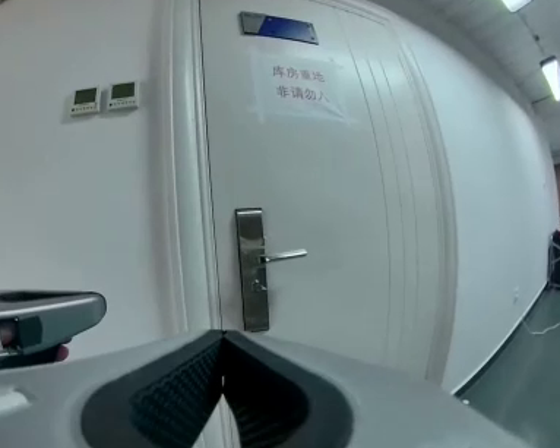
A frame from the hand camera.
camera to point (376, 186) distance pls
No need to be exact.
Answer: Its depth is about 71 cm.
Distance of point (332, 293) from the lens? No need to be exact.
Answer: Around 64 cm.
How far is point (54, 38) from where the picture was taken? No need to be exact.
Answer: Roughly 33 cm from the viewpoint.
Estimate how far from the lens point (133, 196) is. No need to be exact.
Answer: Roughly 44 cm.
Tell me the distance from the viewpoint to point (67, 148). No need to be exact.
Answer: 37 cm, roughly.
